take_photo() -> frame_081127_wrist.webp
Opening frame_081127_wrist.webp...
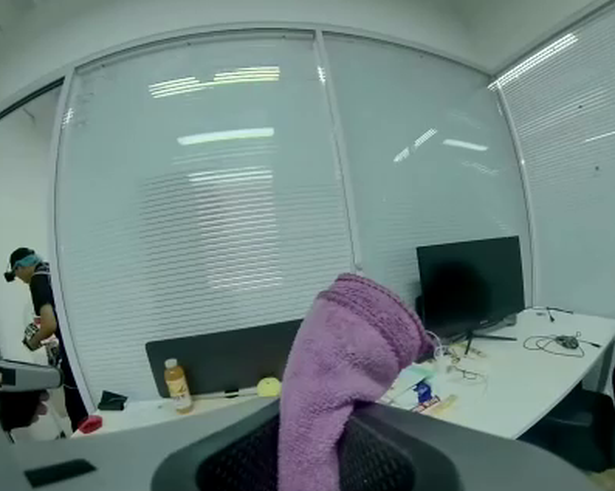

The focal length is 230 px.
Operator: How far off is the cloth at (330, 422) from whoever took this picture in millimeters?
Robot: 75
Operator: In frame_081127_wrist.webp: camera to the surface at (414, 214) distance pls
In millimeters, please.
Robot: 1000
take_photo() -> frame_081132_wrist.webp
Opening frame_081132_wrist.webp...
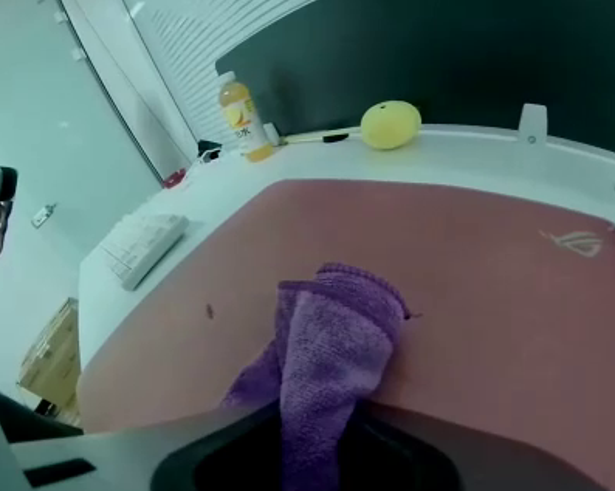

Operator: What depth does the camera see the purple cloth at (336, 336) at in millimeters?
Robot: 86
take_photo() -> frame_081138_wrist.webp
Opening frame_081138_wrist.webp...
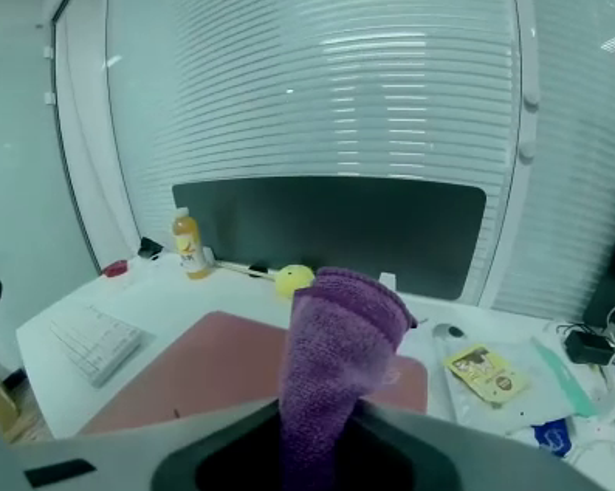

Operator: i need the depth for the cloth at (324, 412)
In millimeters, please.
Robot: 71
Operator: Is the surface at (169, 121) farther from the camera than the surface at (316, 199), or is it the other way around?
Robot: surface at (169, 121)
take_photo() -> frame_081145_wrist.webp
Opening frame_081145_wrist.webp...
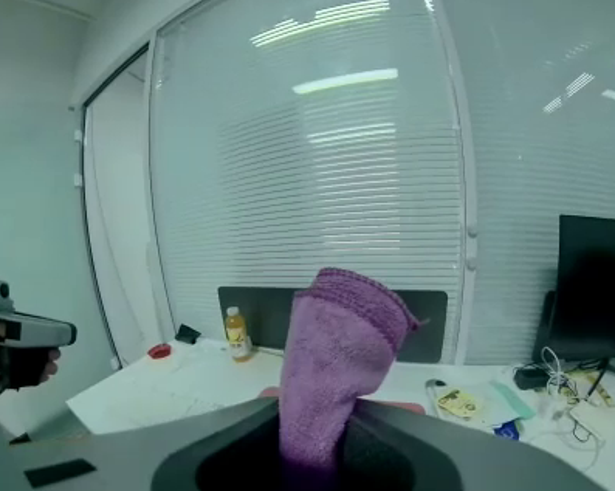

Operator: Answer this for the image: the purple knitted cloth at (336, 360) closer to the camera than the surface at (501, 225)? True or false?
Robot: true
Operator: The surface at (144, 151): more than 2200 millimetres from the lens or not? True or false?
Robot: false
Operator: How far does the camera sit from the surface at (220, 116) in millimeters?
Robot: 849
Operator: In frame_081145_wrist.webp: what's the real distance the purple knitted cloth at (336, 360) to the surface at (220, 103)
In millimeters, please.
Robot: 1036
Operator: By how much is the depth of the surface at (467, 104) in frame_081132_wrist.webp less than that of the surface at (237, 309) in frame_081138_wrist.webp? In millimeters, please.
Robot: 198
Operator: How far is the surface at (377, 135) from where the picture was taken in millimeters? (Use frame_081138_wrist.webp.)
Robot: 437
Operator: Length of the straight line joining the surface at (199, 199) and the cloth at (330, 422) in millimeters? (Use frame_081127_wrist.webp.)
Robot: 912
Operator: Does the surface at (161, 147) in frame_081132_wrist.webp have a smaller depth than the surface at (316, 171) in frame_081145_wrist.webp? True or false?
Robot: false
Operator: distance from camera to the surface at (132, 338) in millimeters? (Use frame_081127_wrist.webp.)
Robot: 731
